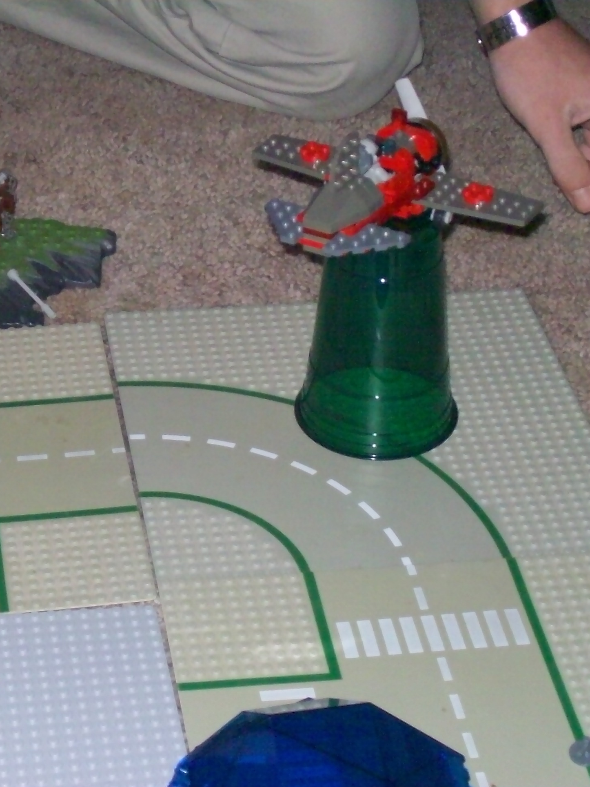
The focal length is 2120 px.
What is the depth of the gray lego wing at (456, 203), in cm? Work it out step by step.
Edge pixels: (432, 178), (541, 211)
Physical size ≈ 5.9 cm
Apparent size = √((541 − 432)² + (211 − 178)²) = 114 px
Depth = focal length × physical size / apparent size = 2120 × 5.9 / 114 = 109.7 cm
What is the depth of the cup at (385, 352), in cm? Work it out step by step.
Edge pixels: (392, 219), (392, 459)
Physical size ≈ 13.0 cm
Apparent size = 459 − 219 = 240 px
Depth = focal length × physical size / apparent size = 2120 × 13.0 / 240 = 114.8 cm
